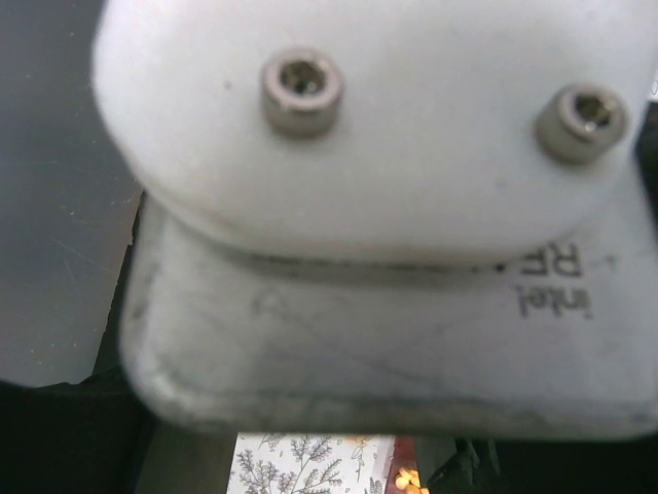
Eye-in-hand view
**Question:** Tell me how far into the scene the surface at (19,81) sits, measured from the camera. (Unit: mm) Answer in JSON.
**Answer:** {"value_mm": 418}

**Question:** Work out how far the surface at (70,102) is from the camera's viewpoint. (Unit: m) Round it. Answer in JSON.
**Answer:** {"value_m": 0.40}

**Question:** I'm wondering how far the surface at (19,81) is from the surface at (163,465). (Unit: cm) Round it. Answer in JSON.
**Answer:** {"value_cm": 51}

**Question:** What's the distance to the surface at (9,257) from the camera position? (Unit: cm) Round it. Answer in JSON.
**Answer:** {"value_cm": 40}

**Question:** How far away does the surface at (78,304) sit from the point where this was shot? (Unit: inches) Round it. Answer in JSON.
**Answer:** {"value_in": 15}

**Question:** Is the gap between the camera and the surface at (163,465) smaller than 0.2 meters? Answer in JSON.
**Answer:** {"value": true}

